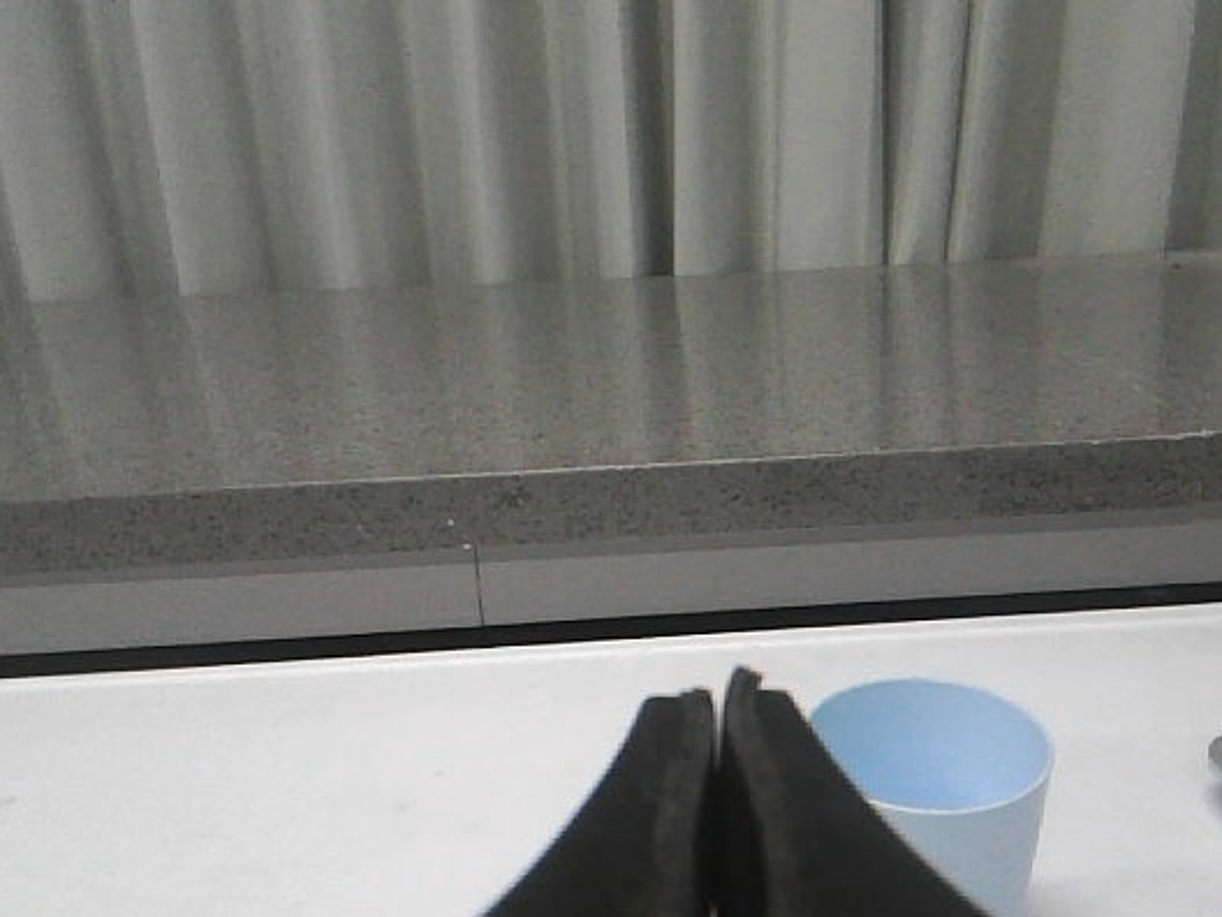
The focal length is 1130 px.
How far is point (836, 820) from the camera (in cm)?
9.0
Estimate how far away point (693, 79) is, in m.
1.10
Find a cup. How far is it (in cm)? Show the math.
Location: (952, 763)
Endpoints: (866, 683), (1036, 843)
Apparent span = √((1036 - 866)² + (843 - 683)²) = 233 px
Real span ≈ 7.4 cm
Distance from the camera = focal length × real span / apparent span = 1130 × 7.4 / 233 = 35.9 cm
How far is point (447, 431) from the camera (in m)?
0.64
